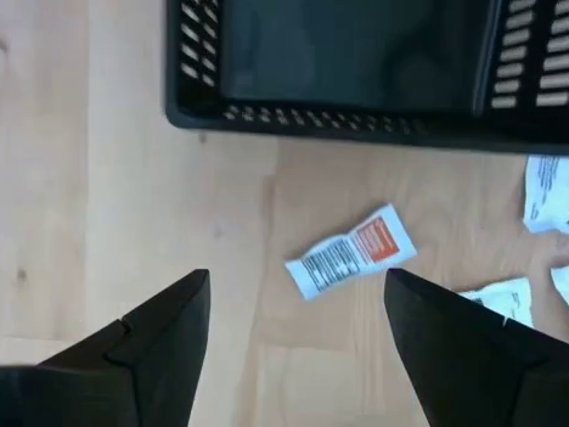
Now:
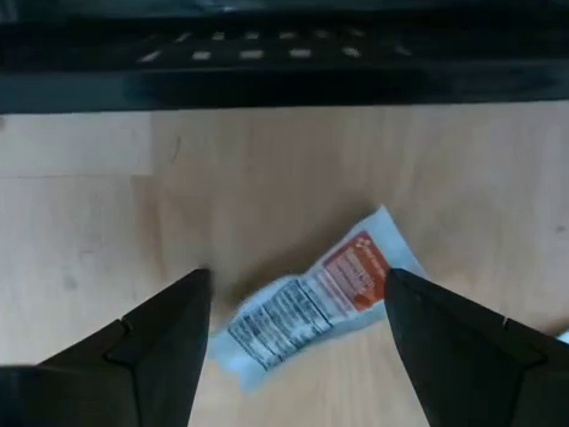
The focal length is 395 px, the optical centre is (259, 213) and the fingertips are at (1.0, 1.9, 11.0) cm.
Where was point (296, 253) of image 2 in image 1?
[342, 224]
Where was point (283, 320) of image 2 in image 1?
[333, 261]
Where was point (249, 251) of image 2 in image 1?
[317, 220]
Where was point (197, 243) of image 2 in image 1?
[291, 214]
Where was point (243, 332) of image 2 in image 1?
[310, 264]
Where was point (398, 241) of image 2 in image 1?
[398, 225]
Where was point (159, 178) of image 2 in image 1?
[278, 177]
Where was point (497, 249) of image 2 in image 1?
[448, 234]
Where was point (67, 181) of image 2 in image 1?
[231, 175]
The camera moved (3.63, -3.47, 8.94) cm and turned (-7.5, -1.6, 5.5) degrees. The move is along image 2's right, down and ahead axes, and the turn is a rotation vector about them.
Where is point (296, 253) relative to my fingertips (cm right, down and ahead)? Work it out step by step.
Same point in image 1: (342, 224)
Lens distortion: small
Corrected for the turn = (342, 224) rotated by (7.5, 1.6, -5.5) degrees = (352, 163)
Shift in y = 163 - 253 = -90 px
Pixels from centre = 163 - 213 = -50 px
Depth = (focal length × move down - pixels from centre × move ahead) / shift = (395 × (-3.47) - (-50) × 8.94) / (-90) = (-1370.65 - (-447)) / (-90) = -923.65 / (-90) = 10.3 cm
Right of the camera = (x - centre x) × depth / focal length = (296 - 259) × 10.3 / 395 = 1.0 cm
Down from the camera = (y - centre y) × depth / focal length = (253 - 213) × 10.3 / 395 = 1.0 cm
From the fingertips = (right, down, depth) - fingertips = (1.0, 1.0, 10.3) - (1.0, 1.9, 11.0) = (0.0, -0.9, -0.7) cm
Would the fingertips close on that exact spot? maybe
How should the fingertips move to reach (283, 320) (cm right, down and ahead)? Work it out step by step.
Same point in image 1: (333, 261)
Lens distortion: small
Corrected for the turn = (333, 261) rotated by (7.5, 1.6, -5.5) degrees = (346, 201)
Shift in y = 201 - 320 = -119 px
Pixels from centre = 201 - 213 = -12 px
Depth = (focal length × move down - pixels from centre × move ahead) / shift = (395 × (-3.47) - (-12) × 8.94) / (-119) = (-1370.65 - (-107.28)) / (-119) = -1263.37 / (-119) = 10.6 cm
Right of the camera = (x - centre x) × depth / focal length = (283 - 259) × 10.6 / 395 = 0.6 cm
Down from the camera = (y - centre y) × depth / focal length = (320 - 213) × 10.6 / 395 = 2.9 cm
From the fingertips = (right, down, depth) - fingertips = (0.6, 2.9, 10.6) - (1.0, 1.9, 11.0) = (-0.4, 1.0, -0.4) cm
Would the fingertips close on that exact spot? yes
